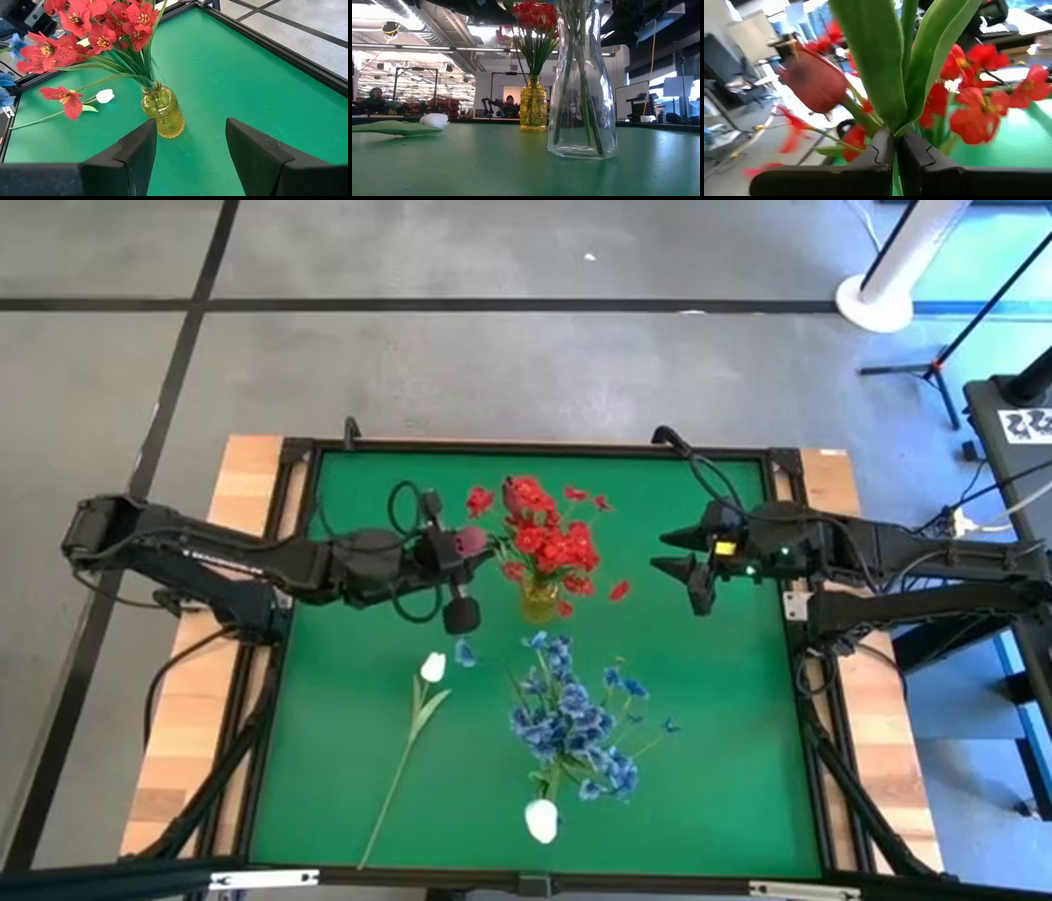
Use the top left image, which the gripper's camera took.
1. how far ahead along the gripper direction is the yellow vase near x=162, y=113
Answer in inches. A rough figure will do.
approximately 7 in
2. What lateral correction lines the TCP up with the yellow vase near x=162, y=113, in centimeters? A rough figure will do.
3 cm to the left
